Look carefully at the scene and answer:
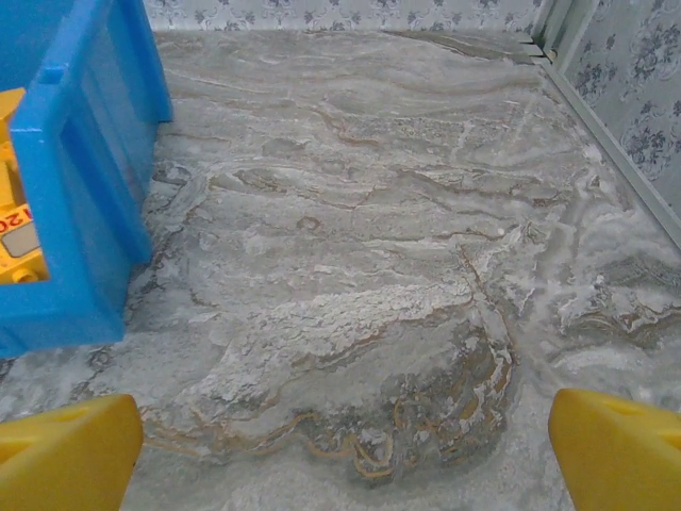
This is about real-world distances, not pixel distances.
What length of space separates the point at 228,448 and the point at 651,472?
162 mm

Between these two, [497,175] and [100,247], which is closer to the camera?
[100,247]

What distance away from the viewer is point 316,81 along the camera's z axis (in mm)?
365

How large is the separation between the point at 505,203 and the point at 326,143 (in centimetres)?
13.7

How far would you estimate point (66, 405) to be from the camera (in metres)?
0.19

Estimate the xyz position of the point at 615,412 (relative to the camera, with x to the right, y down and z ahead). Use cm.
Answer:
(5.1, 2.9, 7.7)

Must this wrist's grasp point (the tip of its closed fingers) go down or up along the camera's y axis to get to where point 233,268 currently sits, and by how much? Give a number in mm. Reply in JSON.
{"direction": "up", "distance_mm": 28}

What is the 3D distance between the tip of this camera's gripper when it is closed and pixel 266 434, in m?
0.11

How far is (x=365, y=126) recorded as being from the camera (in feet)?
1.08

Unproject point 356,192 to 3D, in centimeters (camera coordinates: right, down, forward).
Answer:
(1.0, -4.3, 28.3)

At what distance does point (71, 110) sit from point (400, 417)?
18.8cm

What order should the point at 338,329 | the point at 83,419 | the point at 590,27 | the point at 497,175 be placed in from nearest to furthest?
1. the point at 83,419
2. the point at 338,329
3. the point at 497,175
4. the point at 590,27

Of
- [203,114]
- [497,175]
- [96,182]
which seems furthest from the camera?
[203,114]

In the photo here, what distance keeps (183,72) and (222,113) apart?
0.07 m

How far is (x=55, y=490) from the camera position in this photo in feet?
0.22

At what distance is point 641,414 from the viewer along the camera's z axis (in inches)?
2.98

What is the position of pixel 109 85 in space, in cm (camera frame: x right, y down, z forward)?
(-11.9, -8.7, 21.1)

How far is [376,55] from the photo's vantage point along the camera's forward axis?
39.7 centimetres

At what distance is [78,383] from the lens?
19.6 centimetres

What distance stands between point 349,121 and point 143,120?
150 millimetres

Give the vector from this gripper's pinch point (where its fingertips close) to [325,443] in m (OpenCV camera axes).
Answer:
(-0.009, 0.049, 0.092)

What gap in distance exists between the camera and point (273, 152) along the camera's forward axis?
11.96 inches

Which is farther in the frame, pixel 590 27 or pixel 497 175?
pixel 590 27

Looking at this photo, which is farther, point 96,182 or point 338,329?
point 338,329

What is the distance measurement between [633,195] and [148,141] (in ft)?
1.13

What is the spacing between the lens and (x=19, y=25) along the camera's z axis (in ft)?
0.90

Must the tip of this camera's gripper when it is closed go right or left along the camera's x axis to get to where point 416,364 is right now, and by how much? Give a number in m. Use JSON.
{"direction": "right", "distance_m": 0.037}
